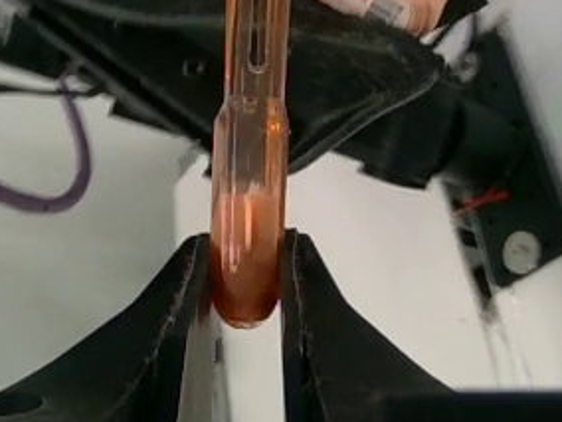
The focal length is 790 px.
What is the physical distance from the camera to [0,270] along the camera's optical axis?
3.497 ft

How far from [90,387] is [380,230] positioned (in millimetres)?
636

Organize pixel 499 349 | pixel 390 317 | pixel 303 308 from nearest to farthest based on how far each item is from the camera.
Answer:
pixel 303 308, pixel 499 349, pixel 390 317

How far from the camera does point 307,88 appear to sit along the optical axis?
193mm

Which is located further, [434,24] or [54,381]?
[434,24]

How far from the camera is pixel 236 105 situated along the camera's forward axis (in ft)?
0.424

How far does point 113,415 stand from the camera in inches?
2.62

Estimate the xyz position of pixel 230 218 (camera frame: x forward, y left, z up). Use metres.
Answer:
(0.130, 0.008, -0.001)

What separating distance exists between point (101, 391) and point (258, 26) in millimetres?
76

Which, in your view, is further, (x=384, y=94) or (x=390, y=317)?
(x=390, y=317)

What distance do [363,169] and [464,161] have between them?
0.246 ft

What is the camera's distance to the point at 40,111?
918 millimetres

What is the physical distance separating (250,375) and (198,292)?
75.9cm

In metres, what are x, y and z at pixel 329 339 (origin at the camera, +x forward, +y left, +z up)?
(0.093, -0.006, -0.015)

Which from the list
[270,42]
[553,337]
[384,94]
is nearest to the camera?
[270,42]

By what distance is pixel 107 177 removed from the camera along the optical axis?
1046 millimetres

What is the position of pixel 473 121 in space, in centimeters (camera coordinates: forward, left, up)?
(53.1, -13.1, 6.1)

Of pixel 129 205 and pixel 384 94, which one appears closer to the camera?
pixel 384 94

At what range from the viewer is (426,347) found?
62.7cm

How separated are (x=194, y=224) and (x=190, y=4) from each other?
0.846 meters

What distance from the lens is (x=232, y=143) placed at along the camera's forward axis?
12.9 centimetres

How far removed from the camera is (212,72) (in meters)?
0.214

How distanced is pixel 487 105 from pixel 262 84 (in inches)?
19.73
